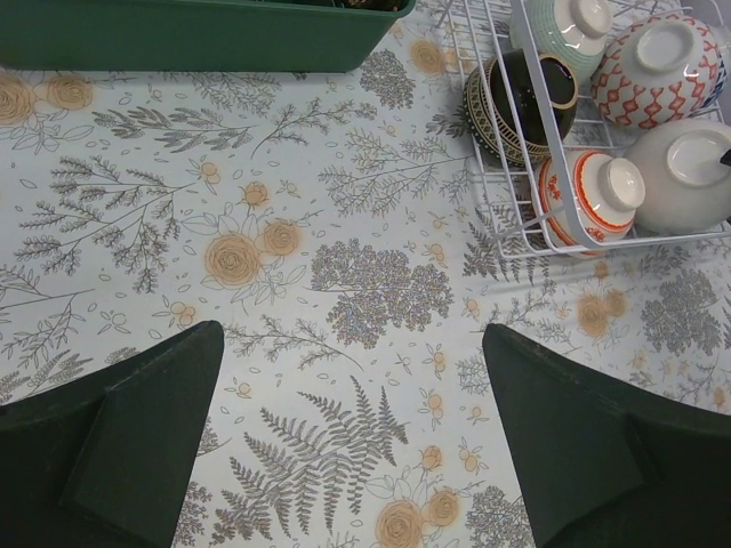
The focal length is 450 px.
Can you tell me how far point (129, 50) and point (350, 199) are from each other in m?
0.19

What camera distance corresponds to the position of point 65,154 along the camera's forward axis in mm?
298

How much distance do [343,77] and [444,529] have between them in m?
0.39

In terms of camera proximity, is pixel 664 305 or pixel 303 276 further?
pixel 664 305

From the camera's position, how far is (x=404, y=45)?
438 mm

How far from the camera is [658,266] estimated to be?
52.3cm

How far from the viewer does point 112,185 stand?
1.004 ft

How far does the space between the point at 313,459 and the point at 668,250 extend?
1.611 ft

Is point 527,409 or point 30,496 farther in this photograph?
point 527,409

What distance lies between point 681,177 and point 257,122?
38.4cm

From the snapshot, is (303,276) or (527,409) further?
(303,276)

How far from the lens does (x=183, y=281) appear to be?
311mm

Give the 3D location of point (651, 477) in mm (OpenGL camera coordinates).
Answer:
(44, -30, -66)

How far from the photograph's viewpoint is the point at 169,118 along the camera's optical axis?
0.33 m

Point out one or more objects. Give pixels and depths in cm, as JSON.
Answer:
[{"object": "rack", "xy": [537, 148], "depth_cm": 40.8}]

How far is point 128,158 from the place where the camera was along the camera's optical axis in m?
0.31

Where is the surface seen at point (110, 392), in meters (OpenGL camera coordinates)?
(-0.047, -0.022, -0.086)

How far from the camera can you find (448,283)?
0.40 m
